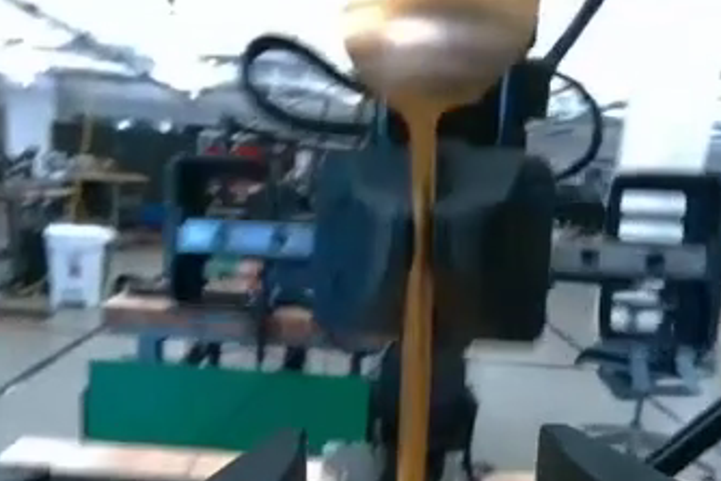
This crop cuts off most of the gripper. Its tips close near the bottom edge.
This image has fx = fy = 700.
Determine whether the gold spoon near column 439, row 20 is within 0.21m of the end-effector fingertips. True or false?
True.
